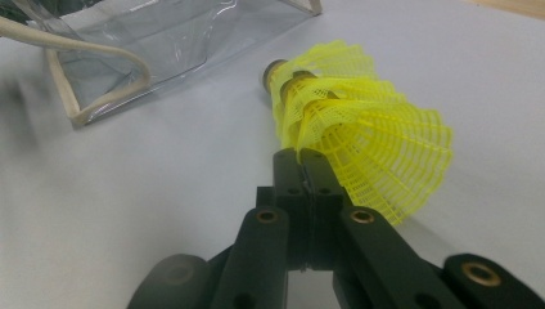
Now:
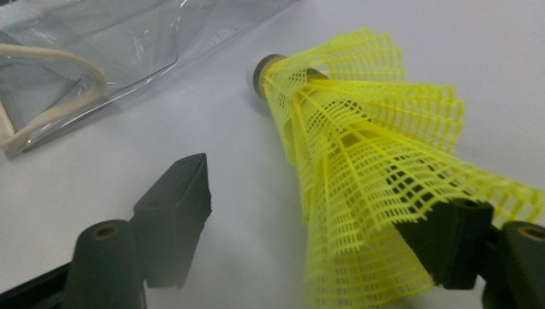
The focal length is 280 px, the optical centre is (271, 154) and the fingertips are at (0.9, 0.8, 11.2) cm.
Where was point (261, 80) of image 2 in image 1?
[269, 79]
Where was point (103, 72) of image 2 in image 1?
[149, 68]
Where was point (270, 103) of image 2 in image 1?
[273, 96]
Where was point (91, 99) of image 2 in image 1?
[137, 88]
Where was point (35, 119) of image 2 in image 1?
[96, 100]
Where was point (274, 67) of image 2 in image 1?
[279, 69]
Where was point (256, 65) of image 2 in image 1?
[266, 67]
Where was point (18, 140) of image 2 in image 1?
[83, 115]
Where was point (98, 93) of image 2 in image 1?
[143, 84]
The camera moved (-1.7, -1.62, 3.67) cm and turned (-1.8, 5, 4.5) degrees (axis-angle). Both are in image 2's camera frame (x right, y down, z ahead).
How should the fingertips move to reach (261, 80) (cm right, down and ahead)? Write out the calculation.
In image 1: (269, 79)
Lens distortion: small
With the camera's turn undone = (269, 79) rotated by (1.8, -5, -4.5) degrees = (238, 70)
Disparity in x = 238 − 261 = -23 px
Pixels from centre = 238 − 271 = -33 px
Depth = (focal length × move right − pixels from centre × move ahead) / disparity = (280 × (-1.7) − (-33) × 3.67) / (-23) = (-476 − (-121.11)) / (-23) = -354.89 / (-23) = 15.4 cm
Right of the camera = (x − centre x) × depth / focal length = (261 − 271) × 15.4 / 280 = -0.6 cm
Down from the camera = (y − centre y) × depth / focal length = (80 − 154) × 15.4 / 280 = -4.1 cm
Offset = (right, down, depth) − fingertips = (-0.6, -4.1, 15.4) − (0.9, 0.8, 11.2) = (-1.5, -4.9, 4.2) cm
If I closed now, would that point be between the fingertips? no
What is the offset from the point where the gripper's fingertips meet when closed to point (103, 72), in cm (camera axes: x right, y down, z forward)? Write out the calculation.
In image 1: (149, 68)
Lens distortion: small
With the camera's turn undone = (149, 68) rotated by (1.8, -5, -4.5) degrees = (110, 66)
Disparity in x = 110 − 103 = 7 px, too small to triangulate
Estimated depth ≈ 17.0 cm
Right of the camera = (x − centre x) × depth / focal length = (103 − 271) × 17.0 / 280 = -10.2 cm
Down from the camera = (y − centre y) × depth / focal length = (72 − 154) × 17.0 / 280 = -5.0 cm
Offset = (right, down, depth) − fingertips = (-10.2, -5.0, 17.0) − (0.9, 0.8, 11.2) = (-11.1, -5.8, 5.8) cm
If I closed now, would that point be between the fingertips? no
